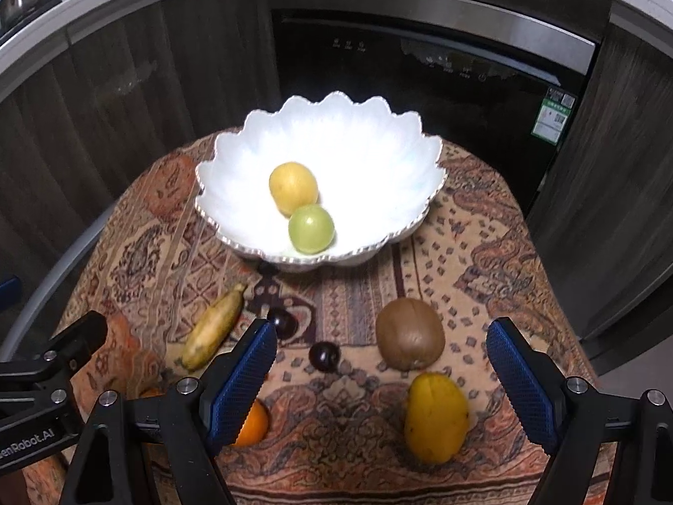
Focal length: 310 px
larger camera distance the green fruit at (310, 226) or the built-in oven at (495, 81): The built-in oven.
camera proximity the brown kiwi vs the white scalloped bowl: The brown kiwi.
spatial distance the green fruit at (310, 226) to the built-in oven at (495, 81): 34.4 centimeters.
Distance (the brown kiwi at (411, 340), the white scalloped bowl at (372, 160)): 25.2 centimeters.
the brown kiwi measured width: 5.4 centimeters.
